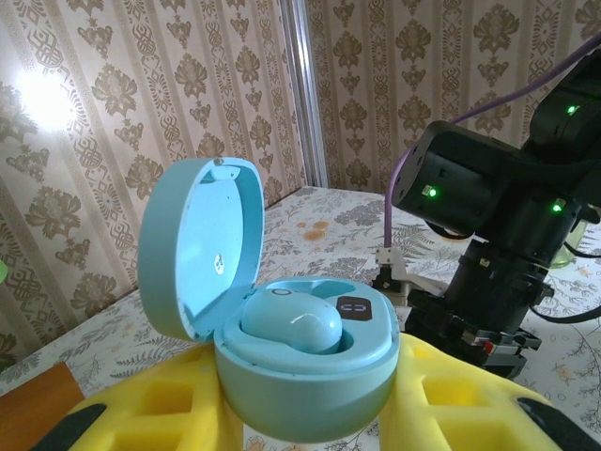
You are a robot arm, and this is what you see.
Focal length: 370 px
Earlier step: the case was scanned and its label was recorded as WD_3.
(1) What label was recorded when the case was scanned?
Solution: The recorded label was WD_3.
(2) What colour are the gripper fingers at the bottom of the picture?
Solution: The gripper fingers are yellow.
(3) Could you estimate how far the open pale blue charging case at x=310, y=395 is from the camera? Answer in a sentence.
Solution: The camera is separated from the open pale blue charging case at x=310, y=395 by 61 millimetres.
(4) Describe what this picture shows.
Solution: A gripper holds up an open earbud case with an earbud inside, above a table with a patterned cloth, with a black robot arm to the right and patterned wallpaper behind.
